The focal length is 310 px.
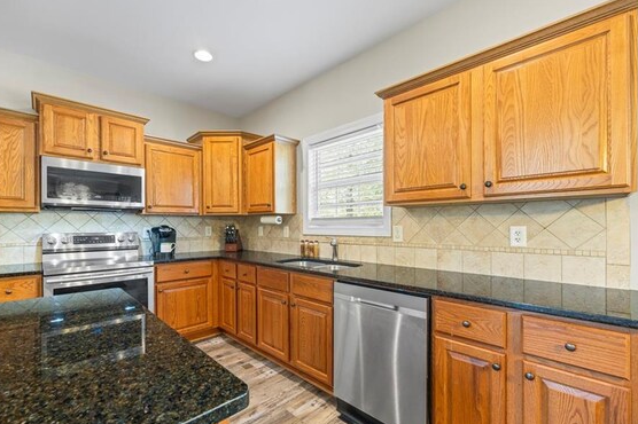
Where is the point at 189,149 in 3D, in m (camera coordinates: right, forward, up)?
(-1.48, 3.45, 0.70)

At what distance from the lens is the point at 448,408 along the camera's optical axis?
156cm

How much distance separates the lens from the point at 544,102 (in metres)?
1.60

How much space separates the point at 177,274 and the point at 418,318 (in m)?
2.36

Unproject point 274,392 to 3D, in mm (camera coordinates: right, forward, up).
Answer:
(-338, 2246, -1365)

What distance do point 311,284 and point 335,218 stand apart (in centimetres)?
92

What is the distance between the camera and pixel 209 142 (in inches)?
137

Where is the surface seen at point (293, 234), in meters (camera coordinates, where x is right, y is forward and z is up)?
(-0.30, 3.41, -0.26)

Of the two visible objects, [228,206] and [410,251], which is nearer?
[410,251]

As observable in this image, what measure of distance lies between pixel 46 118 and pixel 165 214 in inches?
52.3

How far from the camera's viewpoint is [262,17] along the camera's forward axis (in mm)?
2334

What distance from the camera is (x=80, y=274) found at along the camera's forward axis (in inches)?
92.8

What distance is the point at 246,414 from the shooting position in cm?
199

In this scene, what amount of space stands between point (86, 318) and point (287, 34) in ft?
7.96

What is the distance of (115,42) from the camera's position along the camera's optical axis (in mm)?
2560

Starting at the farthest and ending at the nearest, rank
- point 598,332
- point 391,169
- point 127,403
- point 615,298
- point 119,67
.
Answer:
point 119,67 > point 391,169 > point 615,298 > point 598,332 > point 127,403

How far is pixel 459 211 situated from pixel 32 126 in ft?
11.4

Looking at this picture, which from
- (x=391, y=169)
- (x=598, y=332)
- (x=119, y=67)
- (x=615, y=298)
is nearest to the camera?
(x=598, y=332)

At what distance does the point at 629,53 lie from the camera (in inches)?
56.1

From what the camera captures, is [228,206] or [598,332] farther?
[228,206]

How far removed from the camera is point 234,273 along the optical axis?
3044mm

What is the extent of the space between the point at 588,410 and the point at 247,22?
296cm

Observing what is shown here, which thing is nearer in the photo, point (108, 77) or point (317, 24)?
point (317, 24)
